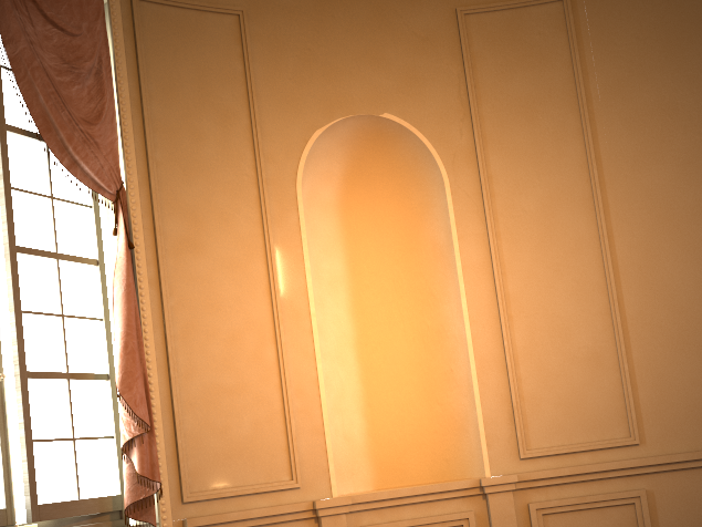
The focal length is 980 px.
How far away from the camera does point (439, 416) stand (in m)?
6.05

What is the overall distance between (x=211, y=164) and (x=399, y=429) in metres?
1.99

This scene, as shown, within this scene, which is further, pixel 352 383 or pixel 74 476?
pixel 352 383

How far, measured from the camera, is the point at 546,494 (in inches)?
223

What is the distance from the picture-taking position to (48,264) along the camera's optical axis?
5.01 meters

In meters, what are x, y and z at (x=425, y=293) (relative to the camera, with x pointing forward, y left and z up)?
(6.19, -0.47, -0.19)

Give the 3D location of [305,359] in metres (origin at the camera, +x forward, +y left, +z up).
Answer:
(5.57, 0.26, -0.55)

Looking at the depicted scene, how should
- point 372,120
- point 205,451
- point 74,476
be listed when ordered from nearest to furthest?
point 74,476 → point 205,451 → point 372,120

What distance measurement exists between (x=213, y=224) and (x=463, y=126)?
170 centimetres

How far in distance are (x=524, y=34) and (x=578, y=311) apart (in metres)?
1.77

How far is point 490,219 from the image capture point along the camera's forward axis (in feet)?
19.7

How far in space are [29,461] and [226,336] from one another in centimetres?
127

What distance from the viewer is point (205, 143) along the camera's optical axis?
18.4ft

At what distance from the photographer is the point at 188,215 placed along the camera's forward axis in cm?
545

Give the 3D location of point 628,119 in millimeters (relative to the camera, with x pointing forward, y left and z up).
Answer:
(6037, -1686, 871)

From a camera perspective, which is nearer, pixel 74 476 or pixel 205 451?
pixel 74 476

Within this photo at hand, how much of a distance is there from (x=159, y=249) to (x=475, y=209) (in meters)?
1.95

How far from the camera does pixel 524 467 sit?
570 centimetres

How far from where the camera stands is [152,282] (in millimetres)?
5226

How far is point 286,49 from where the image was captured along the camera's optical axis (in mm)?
6003

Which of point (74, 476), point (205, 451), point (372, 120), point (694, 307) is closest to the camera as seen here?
point (74, 476)

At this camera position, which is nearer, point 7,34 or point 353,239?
point 7,34

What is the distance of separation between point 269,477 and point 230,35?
256 cm
